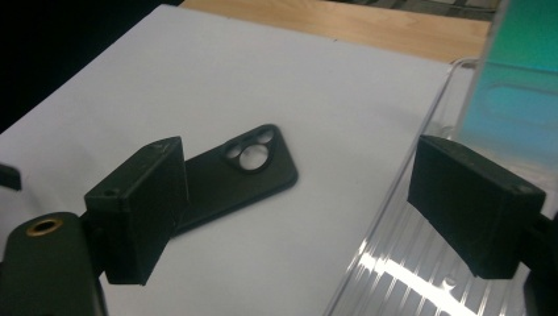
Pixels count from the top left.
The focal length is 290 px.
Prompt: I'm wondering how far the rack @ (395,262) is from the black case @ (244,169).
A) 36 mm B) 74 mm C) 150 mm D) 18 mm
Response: C

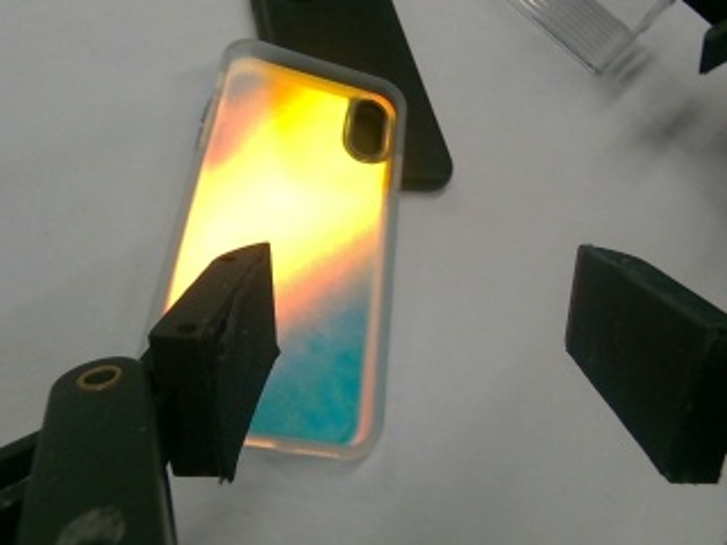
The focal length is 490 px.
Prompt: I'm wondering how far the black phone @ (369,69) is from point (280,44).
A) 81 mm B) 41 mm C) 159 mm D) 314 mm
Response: B

